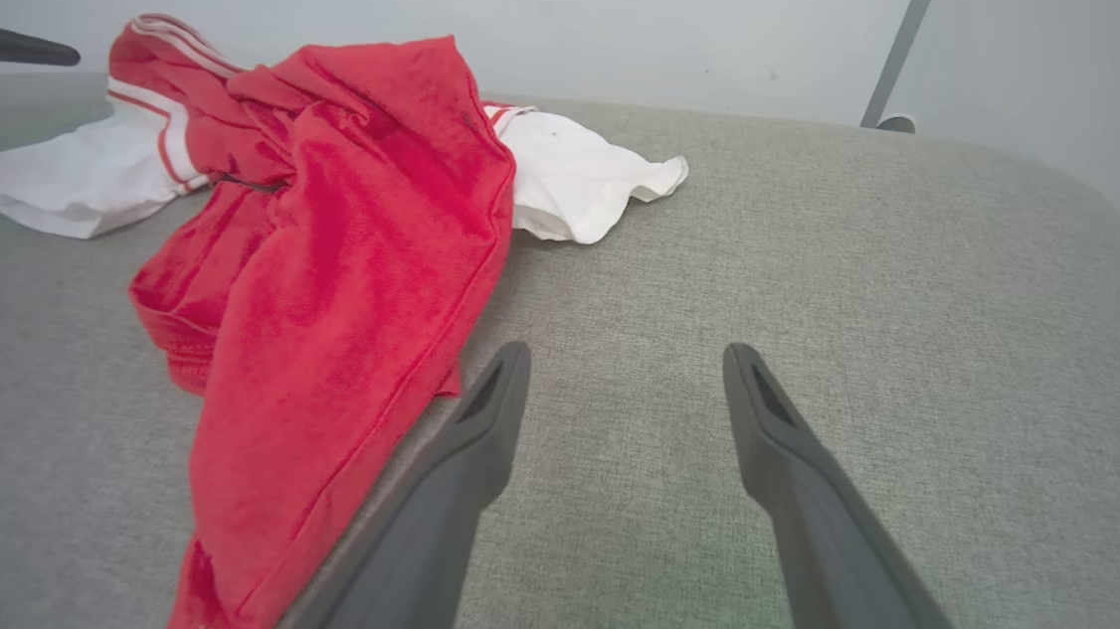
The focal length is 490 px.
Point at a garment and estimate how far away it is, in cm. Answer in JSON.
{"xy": [308, 294], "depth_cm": 16.3}
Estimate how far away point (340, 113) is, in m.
0.197
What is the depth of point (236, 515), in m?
0.135
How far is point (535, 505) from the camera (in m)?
0.163
